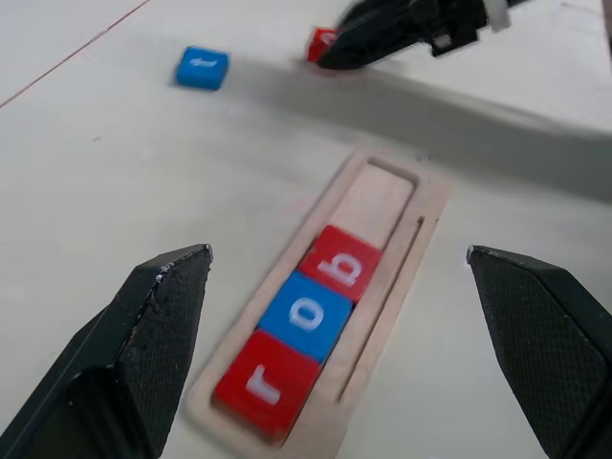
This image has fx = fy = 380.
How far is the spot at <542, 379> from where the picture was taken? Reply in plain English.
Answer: 7.2 centimeters from the camera.
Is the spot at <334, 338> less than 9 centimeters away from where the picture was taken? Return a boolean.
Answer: False
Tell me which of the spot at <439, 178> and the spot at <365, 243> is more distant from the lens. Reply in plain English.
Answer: The spot at <439, 178> sits farther back.
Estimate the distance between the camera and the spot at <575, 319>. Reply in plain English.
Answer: Somewhere near 6.4 centimeters.
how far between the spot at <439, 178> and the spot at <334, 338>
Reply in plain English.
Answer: That's roughly 12.1 centimeters.
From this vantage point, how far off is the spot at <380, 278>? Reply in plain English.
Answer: I'd say 18.2 centimeters.
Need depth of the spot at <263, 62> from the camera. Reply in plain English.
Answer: Close to 26.8 centimeters.
